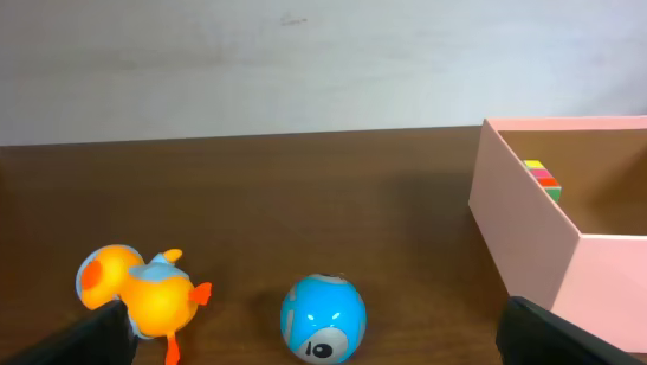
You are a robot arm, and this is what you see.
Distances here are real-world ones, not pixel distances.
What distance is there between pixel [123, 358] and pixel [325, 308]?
16.5 centimetres
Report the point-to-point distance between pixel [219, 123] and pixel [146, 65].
13.4 centimetres
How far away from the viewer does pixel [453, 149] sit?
55.1 centimetres
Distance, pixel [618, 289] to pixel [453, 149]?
33.4 centimetres
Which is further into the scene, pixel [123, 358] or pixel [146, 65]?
Pixel [146, 65]
